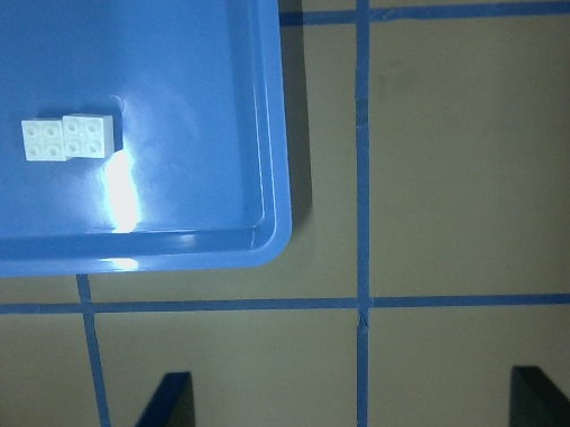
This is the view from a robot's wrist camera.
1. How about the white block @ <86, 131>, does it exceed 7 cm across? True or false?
False
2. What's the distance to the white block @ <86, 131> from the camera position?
40.3 cm
